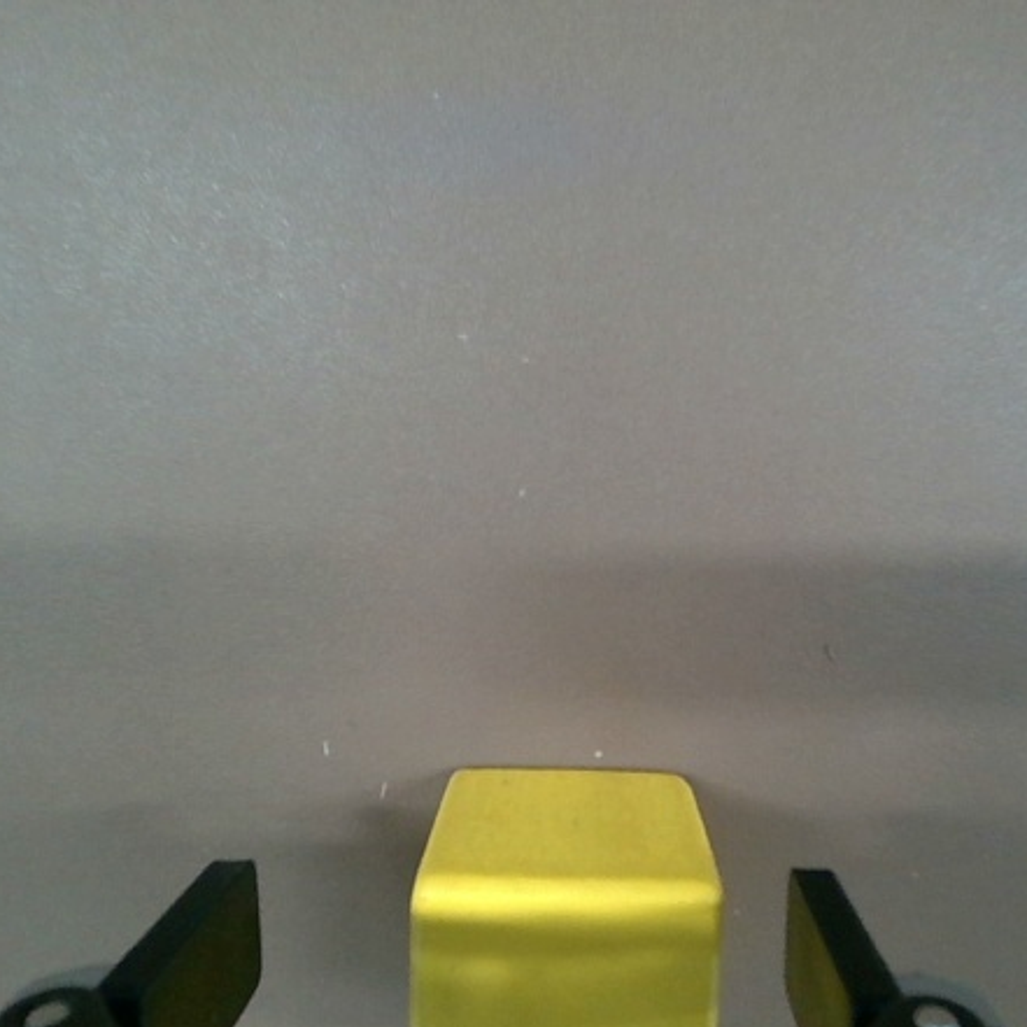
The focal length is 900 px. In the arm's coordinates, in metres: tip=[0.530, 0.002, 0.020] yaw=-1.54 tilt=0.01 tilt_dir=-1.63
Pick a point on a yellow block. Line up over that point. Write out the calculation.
Yellow block: at (567, 890)
Going straight down, the gripper lands at: (530, 890)
Gap right in the picture: about 0.006 m
Gap up in the picture: about 0.010 m
Picture right, in the arm's axes = (cos(yaw), sin(yaw)) = (cos(-1.54), sin(-1.54)) = (0.031, -1.000)
Picture up, in the arm's axes = (-sin(yaw), cos(yaw)) = (1.000, 0.031)
Move = gap right * picture right + gap up * picture up = 0.006 * (0.031, -1.000) + 0.010 * (1.000, 0.031) = (0.010, -0.006) m
Goal = tip + move = (0.530, 0.002) + (0.010, -0.006) = (0.540, -0.004) m
Length of the move = sqrt(0.010^2 + (-0.006)^2) = 0.012 m
Already lined up (within 0.02 m)? 0.012 < 0.02, so yes
